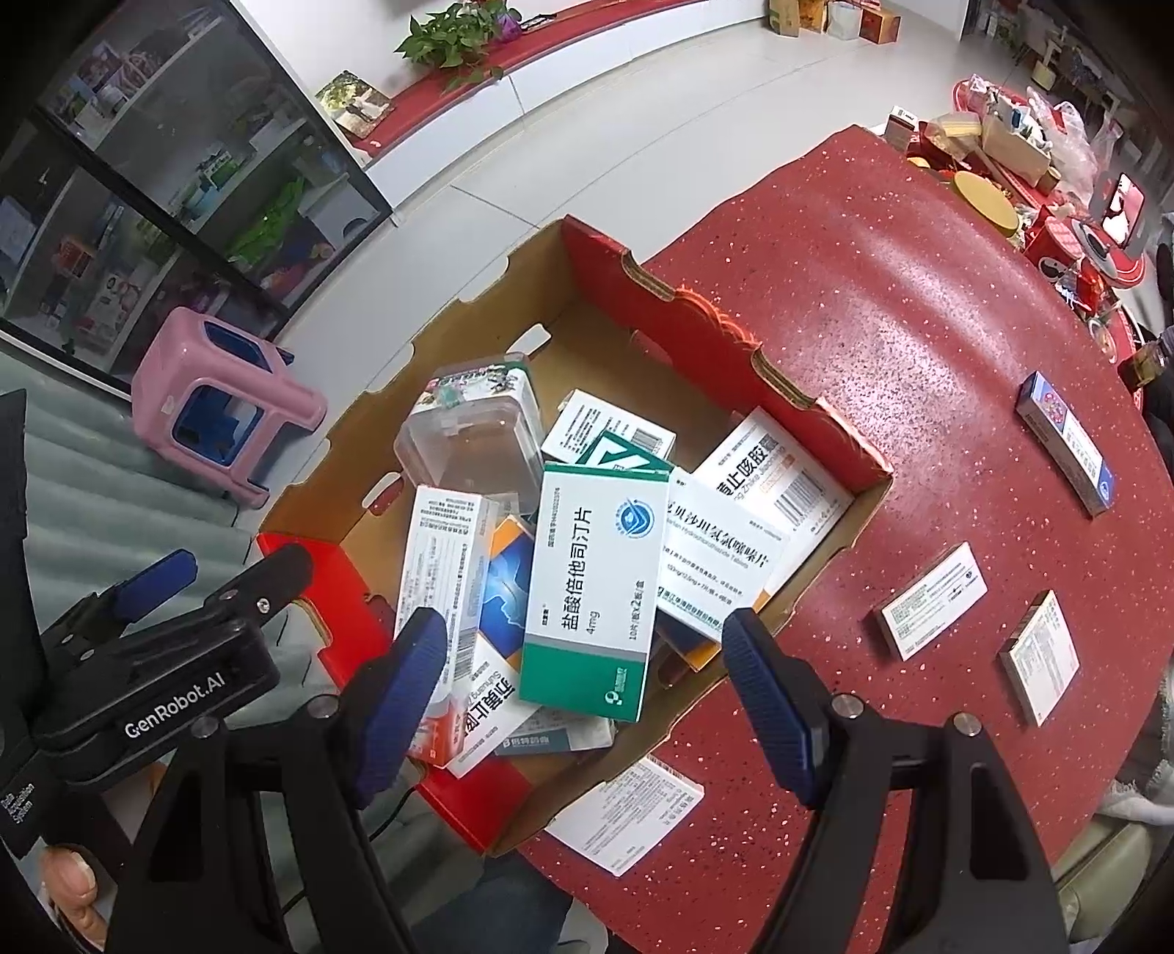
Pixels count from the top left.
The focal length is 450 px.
the green-and-white box near (601, 521) is the destination; in depth from the camera, the cardboard box near (577, 282) goes closer
Looking at the image, the green-and-white box near (601, 521) is positioned relative to the cardboard box near (577, 282) in this vertical direction: down.
